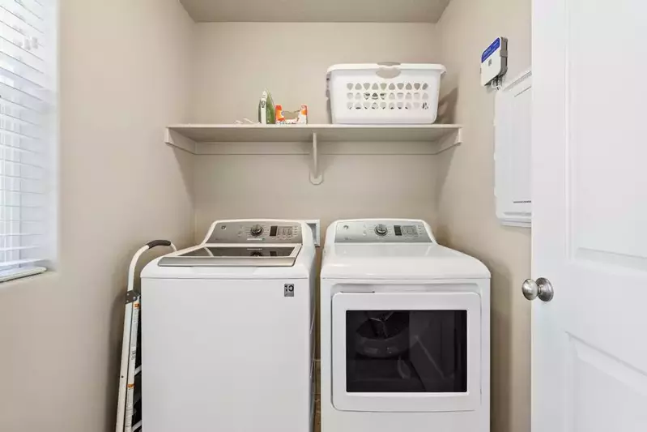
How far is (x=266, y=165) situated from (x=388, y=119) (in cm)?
85

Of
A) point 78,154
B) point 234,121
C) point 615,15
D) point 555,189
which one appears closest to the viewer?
point 615,15

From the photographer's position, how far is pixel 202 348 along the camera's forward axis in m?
1.42

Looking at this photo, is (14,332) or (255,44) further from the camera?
(255,44)

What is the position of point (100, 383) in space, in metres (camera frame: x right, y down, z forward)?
(-0.84, 0.63, 1.42)

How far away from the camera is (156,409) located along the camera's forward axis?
4.71 ft

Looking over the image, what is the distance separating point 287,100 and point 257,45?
39cm

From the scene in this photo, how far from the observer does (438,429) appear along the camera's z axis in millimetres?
1438

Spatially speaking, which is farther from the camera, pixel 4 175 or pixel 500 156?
pixel 500 156

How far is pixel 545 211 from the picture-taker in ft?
3.24

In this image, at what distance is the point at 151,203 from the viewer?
5.92ft

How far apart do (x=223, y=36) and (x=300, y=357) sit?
6.51ft

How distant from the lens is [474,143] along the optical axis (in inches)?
70.6

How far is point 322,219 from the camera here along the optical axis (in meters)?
2.38

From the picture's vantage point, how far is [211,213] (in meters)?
2.41

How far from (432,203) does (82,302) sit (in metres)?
1.91

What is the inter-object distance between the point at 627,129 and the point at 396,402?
1172 mm

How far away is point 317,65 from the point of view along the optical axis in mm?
2381

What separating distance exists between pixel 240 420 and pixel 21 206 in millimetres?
1032

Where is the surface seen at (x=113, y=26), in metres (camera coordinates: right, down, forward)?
(-0.82, -0.74, 1.48)

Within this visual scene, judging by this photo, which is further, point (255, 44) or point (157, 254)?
point (255, 44)

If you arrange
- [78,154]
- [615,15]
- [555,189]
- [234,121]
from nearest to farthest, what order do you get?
1. [615,15]
2. [555,189]
3. [78,154]
4. [234,121]

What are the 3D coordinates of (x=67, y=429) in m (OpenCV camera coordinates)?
(-0.84, 0.70, 1.25)
